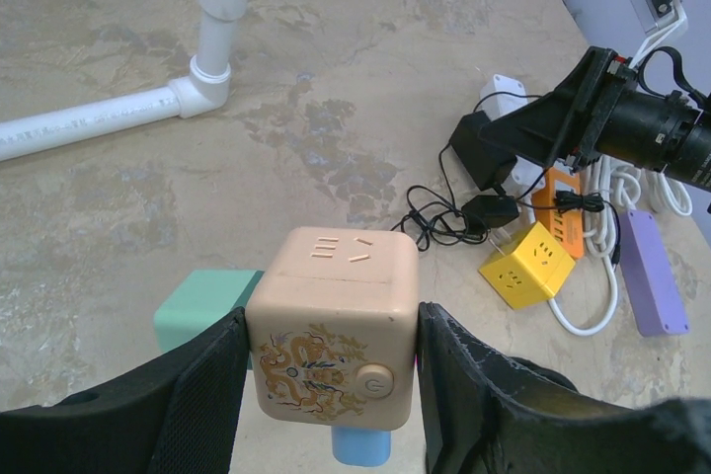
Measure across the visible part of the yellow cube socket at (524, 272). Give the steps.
Real span ≈ 7.8 cm
Opposite edges: (500, 295), (558, 242)
Span in the image = sqrt((558 - 500)^2 + (295 - 242)^2) = 79 px
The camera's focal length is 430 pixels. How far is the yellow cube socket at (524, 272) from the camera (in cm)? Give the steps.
Depth = focal length * real span / span in the image = 430 * 7.8 / 79 = 42.5 cm
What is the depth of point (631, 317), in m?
0.517
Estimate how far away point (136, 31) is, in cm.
40.0
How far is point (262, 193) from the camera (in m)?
0.389
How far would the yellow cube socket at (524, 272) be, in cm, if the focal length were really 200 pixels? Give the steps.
Depth = focal length * real span / span in the image = 200 * 7.8 / 79 = 19.7 cm
